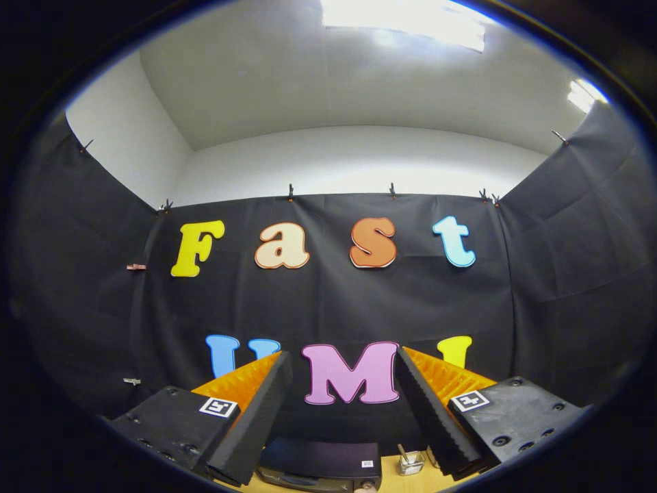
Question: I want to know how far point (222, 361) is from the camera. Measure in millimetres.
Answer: 673 millimetres

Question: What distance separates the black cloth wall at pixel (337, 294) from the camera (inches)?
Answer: 30.1 inches

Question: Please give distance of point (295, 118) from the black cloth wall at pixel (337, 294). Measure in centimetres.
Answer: 173.2 centimetres

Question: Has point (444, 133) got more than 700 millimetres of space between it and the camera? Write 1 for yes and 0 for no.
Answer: 1

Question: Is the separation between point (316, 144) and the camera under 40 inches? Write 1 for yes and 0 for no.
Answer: 0

